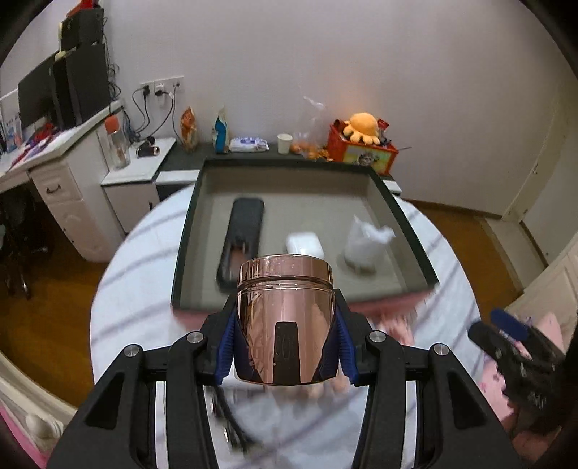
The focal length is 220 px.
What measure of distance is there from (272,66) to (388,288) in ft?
3.437

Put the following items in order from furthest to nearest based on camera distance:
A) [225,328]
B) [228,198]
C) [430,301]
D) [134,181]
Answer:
[134,181] → [228,198] → [430,301] → [225,328]

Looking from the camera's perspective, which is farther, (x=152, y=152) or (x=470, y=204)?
(x=470, y=204)

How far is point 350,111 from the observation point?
1.014 metres

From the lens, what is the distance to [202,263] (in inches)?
10.06

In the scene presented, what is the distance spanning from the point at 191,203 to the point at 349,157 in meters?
0.932

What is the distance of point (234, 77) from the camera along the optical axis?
843mm

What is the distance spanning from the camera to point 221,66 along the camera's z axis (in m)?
0.790

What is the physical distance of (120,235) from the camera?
97.6 centimetres

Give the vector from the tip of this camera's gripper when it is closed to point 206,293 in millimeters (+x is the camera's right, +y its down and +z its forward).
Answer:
(-86, 27, 102)

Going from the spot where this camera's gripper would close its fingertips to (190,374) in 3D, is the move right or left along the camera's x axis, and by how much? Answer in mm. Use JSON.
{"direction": "left", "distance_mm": 28}

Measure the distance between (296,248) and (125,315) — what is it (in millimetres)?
220

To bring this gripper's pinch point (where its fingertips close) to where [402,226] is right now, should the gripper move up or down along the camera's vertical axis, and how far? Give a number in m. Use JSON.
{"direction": "up", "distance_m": 0.050}

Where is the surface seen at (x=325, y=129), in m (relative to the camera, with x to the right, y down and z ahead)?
(0.227, -0.586, 1.098)

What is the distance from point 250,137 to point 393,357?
121.2cm

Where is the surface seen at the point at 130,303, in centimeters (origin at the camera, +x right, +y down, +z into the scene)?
(-17.8, 7.7, 20.7)

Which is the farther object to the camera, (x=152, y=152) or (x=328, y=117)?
(x=328, y=117)

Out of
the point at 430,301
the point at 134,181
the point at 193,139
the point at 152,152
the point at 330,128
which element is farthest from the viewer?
the point at 330,128

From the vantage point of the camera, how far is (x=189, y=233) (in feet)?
0.766

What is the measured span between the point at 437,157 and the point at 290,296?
1.712 metres

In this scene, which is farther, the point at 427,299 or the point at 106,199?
the point at 106,199

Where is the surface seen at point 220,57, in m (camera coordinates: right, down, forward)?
(-0.291, -0.836, 0.753)

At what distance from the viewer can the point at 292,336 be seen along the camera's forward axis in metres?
0.078

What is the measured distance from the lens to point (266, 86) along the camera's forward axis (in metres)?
0.894

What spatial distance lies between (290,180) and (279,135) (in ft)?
2.651

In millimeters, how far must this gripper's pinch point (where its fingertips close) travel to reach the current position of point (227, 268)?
126

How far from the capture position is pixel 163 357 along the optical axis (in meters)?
0.065
